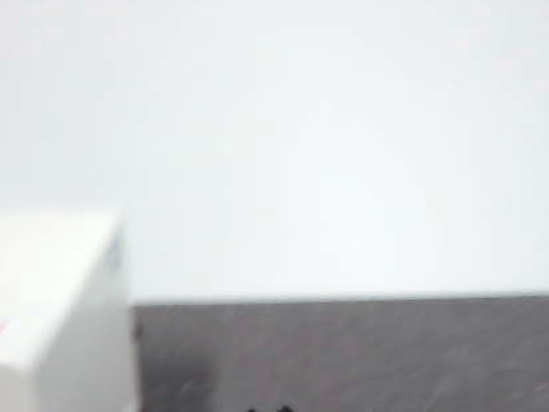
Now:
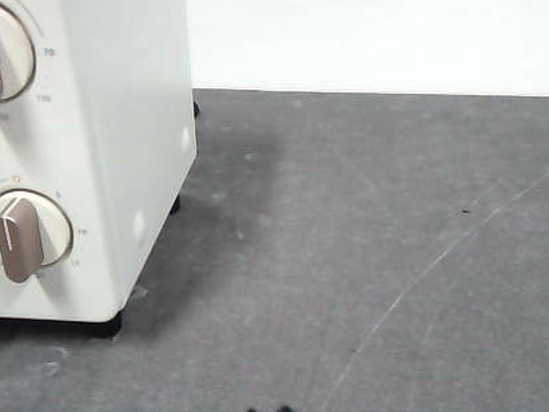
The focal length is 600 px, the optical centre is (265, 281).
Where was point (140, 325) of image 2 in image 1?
out of view
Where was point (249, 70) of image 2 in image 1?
[181, 287]
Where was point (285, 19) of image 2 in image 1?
[210, 248]
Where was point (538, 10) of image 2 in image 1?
[419, 235]
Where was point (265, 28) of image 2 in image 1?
[193, 255]
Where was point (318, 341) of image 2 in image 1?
out of view
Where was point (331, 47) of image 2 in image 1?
[252, 267]
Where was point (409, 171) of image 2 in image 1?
[324, 397]
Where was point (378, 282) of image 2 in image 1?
out of view
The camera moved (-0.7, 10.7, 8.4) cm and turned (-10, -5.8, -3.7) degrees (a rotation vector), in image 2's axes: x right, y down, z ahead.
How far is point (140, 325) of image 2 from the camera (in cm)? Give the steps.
Same point in image 1: out of view, so can't triangulate
Depth by eye ≈ 33.1 cm
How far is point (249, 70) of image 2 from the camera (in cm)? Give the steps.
Same point in image 1: (181, 287)
Lens distortion: small
Without the rotation = (181, 287) rotated by (10, 5.8, 3.7) degrees = (245, 178)
Parallax in y = 178 − 70 = 108 px
Pixels from centre = 178 − 281 = -103 px
Depth = (focal length × move down − pixels from centre × move ahead) ÷ parallax = (600 × 10.7 − (-103) × 8.4) ÷ 108 = (6420 − (-865.2)) ÷ 108 = 7285.2 ÷ 108 = 67.5 cm
